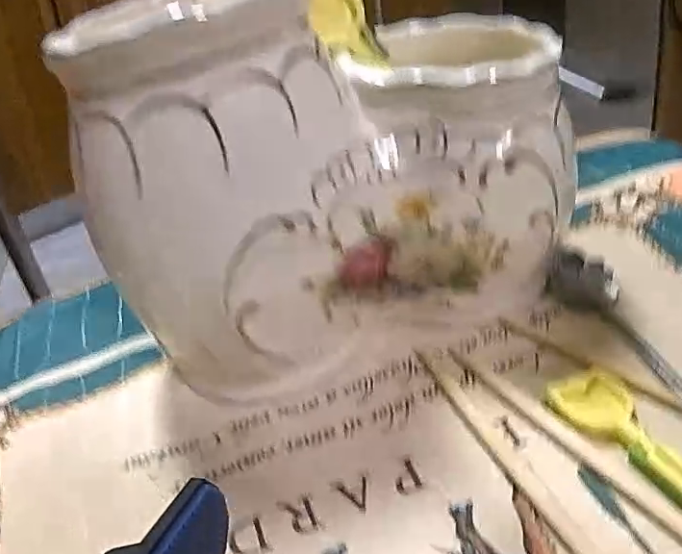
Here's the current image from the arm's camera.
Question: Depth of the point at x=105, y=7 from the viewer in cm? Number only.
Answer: 132

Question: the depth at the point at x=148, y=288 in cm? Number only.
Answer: 17

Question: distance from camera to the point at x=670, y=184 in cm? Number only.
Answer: 27

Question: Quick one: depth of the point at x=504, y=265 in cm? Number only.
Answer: 20

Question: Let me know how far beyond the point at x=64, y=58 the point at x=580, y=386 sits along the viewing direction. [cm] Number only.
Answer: 4

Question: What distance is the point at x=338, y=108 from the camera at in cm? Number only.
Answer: 17

